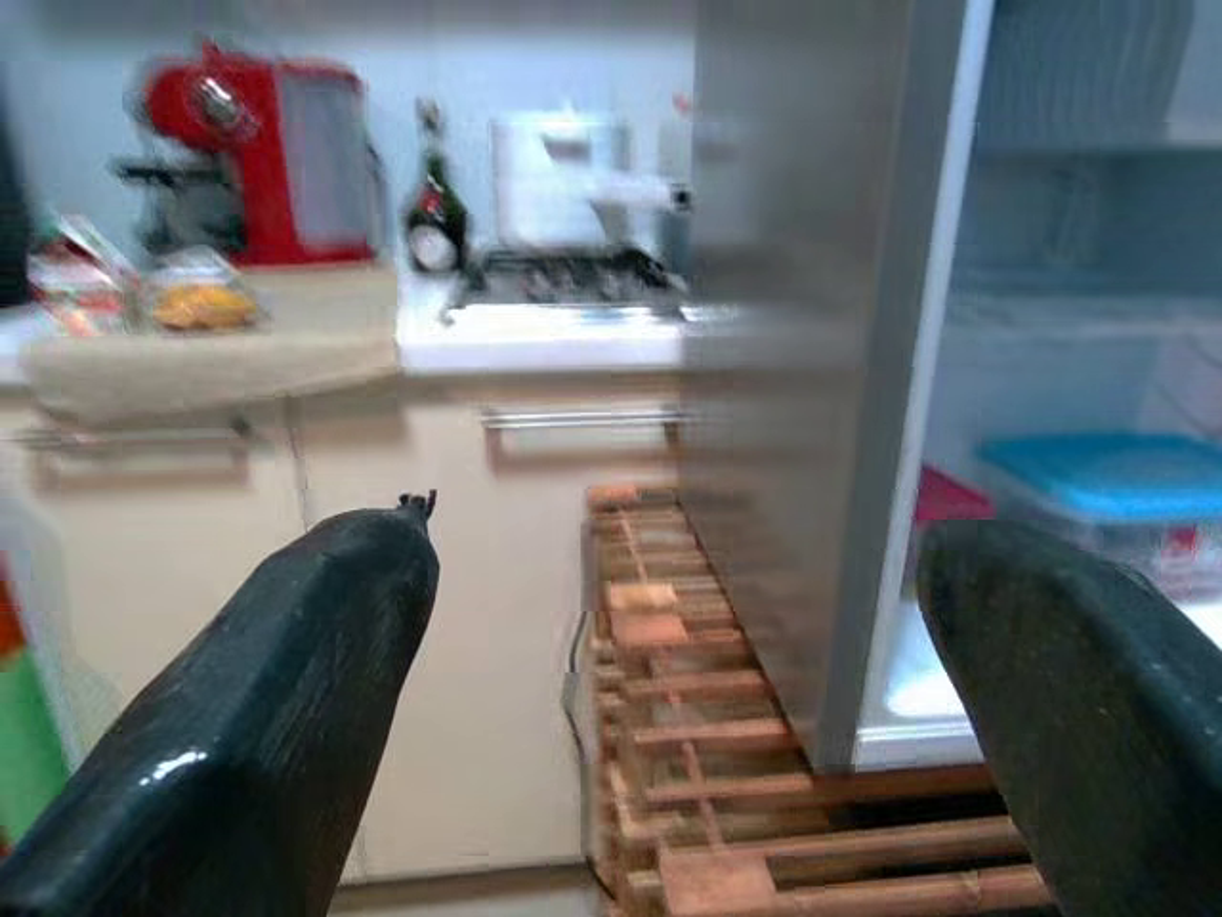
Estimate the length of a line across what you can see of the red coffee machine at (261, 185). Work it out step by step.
Actual span ~ 24.1 cm
Edge pixels: (255, 57), (266, 265)
Apparent span = sqrt((266 - 255)**2 + (265 - 57)**2) = 208 px
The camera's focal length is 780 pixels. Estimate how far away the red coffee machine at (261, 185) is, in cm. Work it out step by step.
Distance from the camera = focal length * actual span / apparent span = 780 * 24.1 / 208 = 90.4 cm
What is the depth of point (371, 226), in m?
1.091
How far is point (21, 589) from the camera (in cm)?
77.9
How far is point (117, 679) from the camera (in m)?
0.829
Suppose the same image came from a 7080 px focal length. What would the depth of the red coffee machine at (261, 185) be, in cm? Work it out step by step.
Distance from the camera = focal length * actual span / apparent span = 7080 * 24.1 / 208 = 820.3 cm
